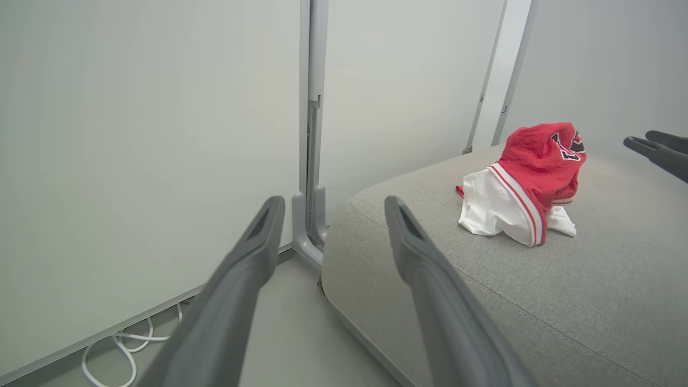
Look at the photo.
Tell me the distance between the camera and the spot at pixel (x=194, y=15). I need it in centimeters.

43.9

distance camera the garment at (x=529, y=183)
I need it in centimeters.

37.4

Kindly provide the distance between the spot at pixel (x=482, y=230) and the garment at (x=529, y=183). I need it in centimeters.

9.4

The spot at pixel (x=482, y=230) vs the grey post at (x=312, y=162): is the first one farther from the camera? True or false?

false

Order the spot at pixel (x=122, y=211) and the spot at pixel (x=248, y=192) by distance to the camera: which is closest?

spot at pixel (x=122, y=211)

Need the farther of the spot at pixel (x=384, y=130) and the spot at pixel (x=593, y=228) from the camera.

spot at pixel (x=384, y=130)

